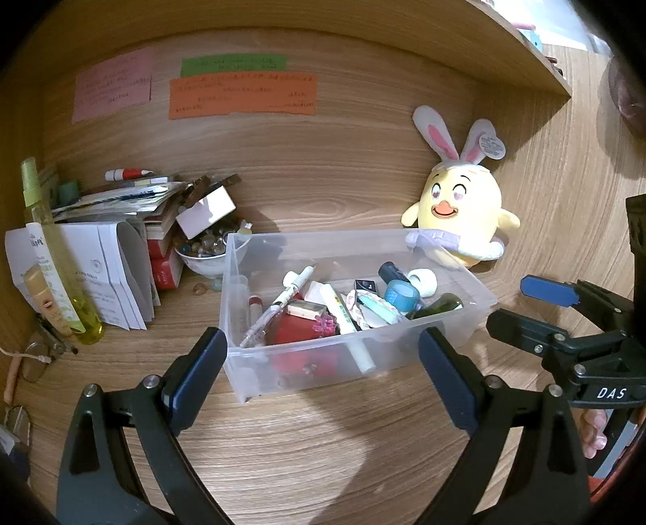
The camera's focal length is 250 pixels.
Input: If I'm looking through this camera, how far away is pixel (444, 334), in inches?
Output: Its depth is about 8.3 inches.
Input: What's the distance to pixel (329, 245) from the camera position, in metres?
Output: It's roughly 0.305 metres from the lens.
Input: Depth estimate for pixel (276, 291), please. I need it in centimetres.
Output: About 30.8 centimetres.
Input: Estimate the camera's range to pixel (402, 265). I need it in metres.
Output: About 0.358 metres from the camera.
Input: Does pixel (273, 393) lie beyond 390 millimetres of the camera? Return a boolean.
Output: False
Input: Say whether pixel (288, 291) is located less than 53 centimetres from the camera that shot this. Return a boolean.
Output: True
